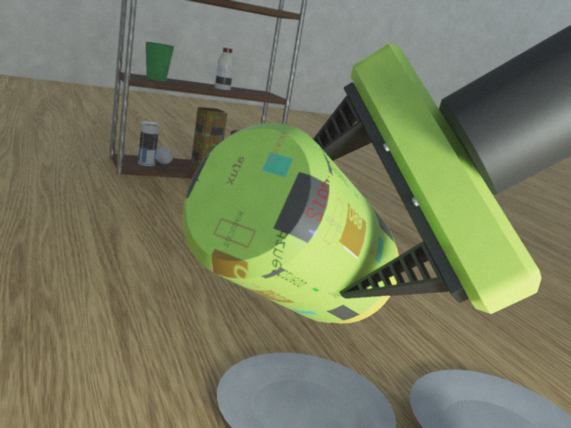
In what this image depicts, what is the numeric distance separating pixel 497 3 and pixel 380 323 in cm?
409.3

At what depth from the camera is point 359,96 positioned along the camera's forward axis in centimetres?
30.4

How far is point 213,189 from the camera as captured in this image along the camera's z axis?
10.13 inches

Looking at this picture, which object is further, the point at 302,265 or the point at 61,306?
the point at 61,306

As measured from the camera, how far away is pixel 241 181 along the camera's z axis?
252mm

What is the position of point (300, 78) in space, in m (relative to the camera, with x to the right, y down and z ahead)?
(0.102, -0.948, 4.012)

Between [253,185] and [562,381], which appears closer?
[253,185]

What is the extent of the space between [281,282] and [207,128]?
5.222 feet

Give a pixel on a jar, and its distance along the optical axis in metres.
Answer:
(285, 223), 0.234 metres

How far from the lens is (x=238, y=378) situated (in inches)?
30.96

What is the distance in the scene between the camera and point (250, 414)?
728mm

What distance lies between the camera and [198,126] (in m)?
1.824

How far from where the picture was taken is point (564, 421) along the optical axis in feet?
2.666

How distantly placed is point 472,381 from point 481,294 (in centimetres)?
70.7

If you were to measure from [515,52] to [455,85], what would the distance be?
60.5 centimetres

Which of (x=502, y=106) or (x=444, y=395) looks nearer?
(x=502, y=106)

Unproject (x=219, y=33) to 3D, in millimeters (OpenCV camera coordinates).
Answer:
(-425, -1159, 3703)

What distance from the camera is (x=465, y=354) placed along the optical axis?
39.08 inches
